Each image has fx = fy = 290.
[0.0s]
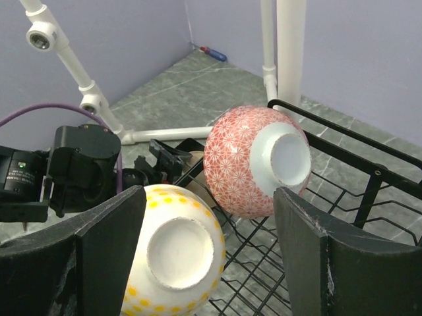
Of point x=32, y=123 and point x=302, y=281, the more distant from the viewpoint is point x=32, y=123.
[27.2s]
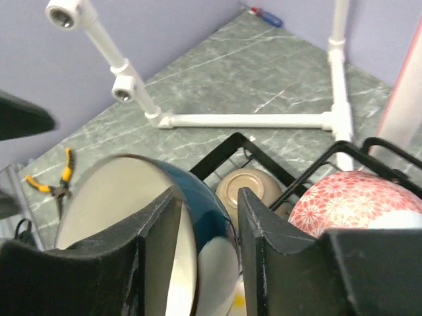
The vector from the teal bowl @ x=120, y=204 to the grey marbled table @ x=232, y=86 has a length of 48 centimetres.
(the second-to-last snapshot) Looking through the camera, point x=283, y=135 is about 25 centimetres away.
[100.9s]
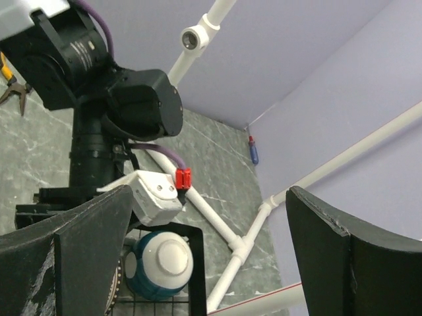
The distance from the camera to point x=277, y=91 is 87 centimetres.
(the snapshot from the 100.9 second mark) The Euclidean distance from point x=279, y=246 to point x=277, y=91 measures 45 centimetres.
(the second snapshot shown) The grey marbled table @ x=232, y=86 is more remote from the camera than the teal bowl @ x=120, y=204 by 43 centimetres.
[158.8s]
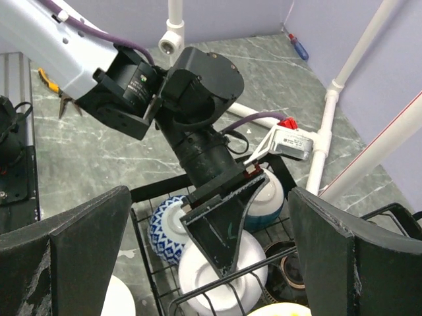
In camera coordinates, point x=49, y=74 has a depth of 29 centimetres.
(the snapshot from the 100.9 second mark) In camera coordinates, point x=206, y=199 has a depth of 70 centimetres.
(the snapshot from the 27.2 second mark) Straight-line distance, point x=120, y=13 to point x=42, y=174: 39 centimetres.
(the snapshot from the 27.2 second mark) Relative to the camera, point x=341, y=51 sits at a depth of 57 centimetres.
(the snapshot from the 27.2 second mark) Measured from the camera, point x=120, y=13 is 61 centimetres away.
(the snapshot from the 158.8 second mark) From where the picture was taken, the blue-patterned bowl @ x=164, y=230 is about 44 centimetres away.
